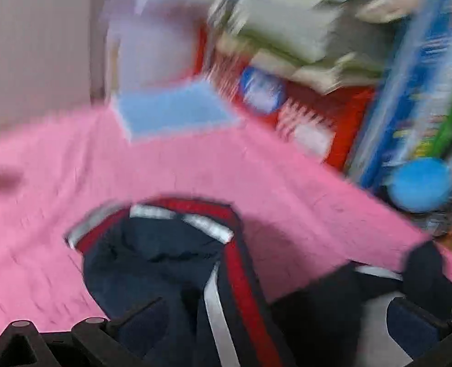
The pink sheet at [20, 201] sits 34.4 cm from the camera.
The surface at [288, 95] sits 45.8 cm from the camera.
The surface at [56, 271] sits 28.1 cm from the camera.
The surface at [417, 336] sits 8.9 cm from the camera.
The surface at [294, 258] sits 32.1 cm from the camera.
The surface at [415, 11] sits 29.2 cm from the camera.
